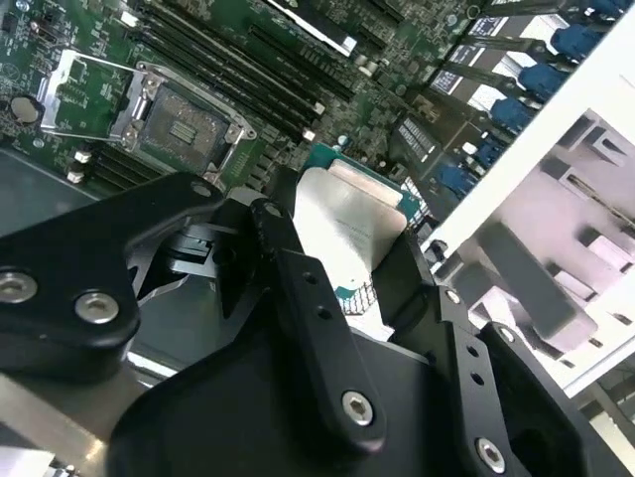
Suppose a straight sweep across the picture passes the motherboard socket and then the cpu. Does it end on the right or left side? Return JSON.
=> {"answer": "right"}
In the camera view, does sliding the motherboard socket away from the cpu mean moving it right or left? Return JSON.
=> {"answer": "left"}
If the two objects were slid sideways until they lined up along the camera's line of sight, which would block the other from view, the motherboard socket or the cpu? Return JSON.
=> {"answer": "the cpu"}
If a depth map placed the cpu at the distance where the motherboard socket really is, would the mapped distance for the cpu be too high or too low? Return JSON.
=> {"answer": "too high"}
